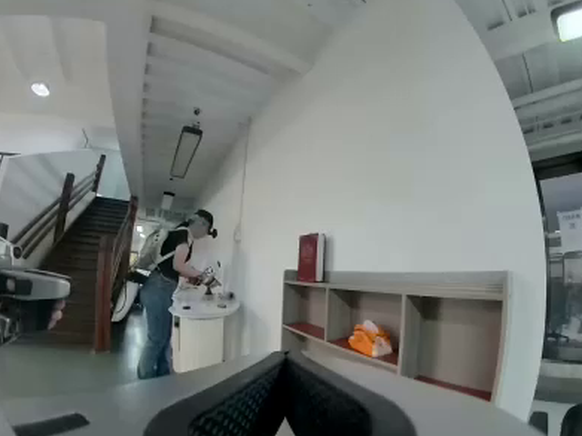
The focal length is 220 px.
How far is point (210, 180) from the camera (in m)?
3.603
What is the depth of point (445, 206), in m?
0.604
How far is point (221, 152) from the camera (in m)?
2.901
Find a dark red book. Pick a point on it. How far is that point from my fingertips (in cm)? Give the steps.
Where the fingertips would meet: pixel (276, 350), depth ≈ 10.7 cm
Dark red book: pixel (310, 243), depth ≈ 104.1 cm
Forward = object depth - fingertip depth = 104.1 - 10.7 = 93.4 cm
Right of the fingertips ≈ 10.2 cm
Down from the fingertips ≈ -6.4 cm
Total distance = sqrt(forward^2 + right^2 + down^2) = sqrt(93.4^2 + 10.2^2 + (-6.4)^2) = 94.2 cm
